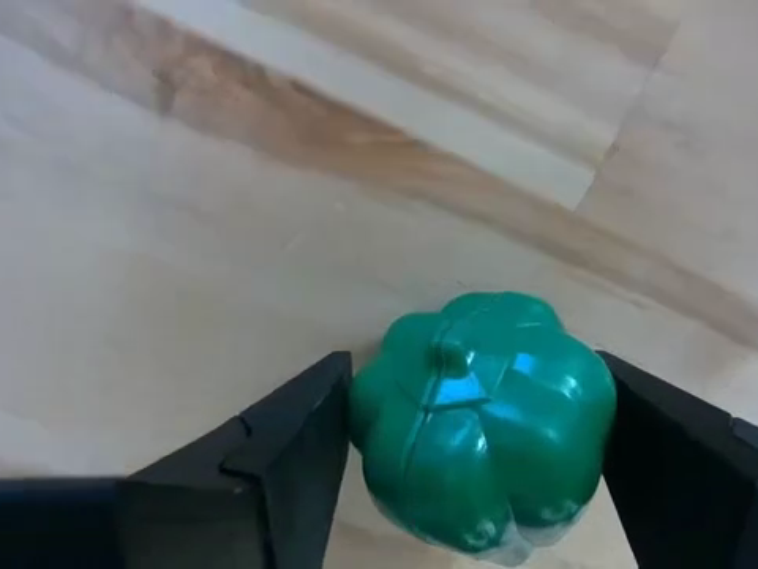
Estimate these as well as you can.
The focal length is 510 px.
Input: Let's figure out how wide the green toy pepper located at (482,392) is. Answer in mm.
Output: 42 millimetres
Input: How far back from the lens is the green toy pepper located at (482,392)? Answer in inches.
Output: 3.2 inches
